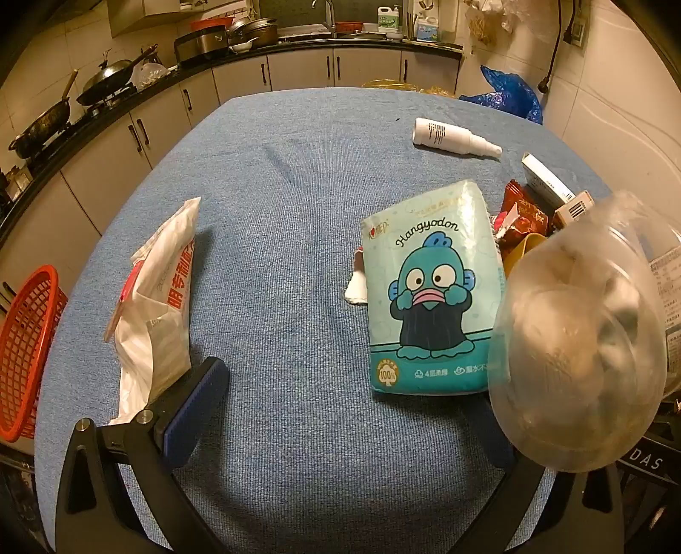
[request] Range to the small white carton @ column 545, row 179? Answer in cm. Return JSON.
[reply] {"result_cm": 15.1}
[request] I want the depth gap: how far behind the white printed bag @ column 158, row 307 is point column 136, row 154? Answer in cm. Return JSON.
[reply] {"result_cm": 61.7}
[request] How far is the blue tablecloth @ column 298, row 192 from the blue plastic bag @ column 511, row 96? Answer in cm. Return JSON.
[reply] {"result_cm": 81.1}
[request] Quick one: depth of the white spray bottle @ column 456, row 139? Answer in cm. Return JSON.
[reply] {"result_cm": 21.0}
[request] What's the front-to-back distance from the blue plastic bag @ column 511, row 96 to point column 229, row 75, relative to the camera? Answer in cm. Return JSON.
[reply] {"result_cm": 55.8}
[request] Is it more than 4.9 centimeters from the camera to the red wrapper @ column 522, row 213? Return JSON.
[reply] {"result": true}
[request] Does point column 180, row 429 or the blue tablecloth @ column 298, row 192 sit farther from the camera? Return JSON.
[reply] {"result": "blue tablecloth @ column 298, row 192"}
